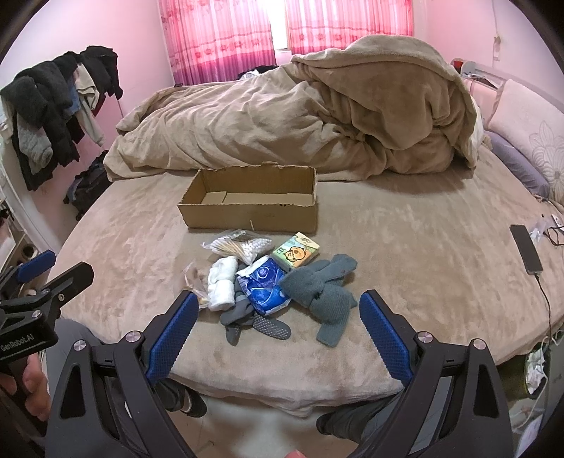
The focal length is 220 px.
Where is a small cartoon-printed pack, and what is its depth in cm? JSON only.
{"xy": [296, 250], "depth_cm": 33.1}
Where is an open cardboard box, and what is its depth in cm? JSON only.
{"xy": [250, 211], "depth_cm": 36.3}
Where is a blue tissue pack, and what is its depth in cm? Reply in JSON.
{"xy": [263, 285], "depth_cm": 28.7}
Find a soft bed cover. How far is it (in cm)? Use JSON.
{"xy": [405, 247], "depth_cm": 34.7}
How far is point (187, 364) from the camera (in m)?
0.253
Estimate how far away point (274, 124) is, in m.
0.450
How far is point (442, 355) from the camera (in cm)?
5.5
